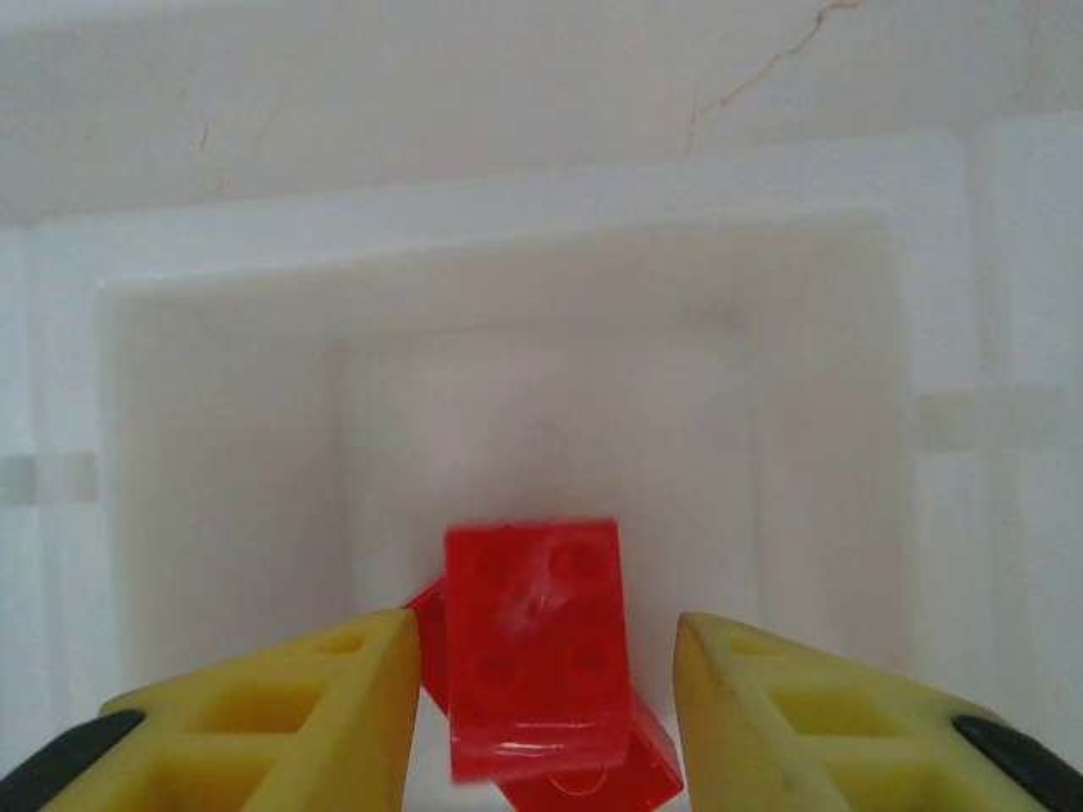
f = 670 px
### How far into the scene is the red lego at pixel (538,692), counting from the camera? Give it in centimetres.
Depth: 10.0 cm.

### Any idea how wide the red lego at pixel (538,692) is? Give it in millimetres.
Best guess: 27 mm.

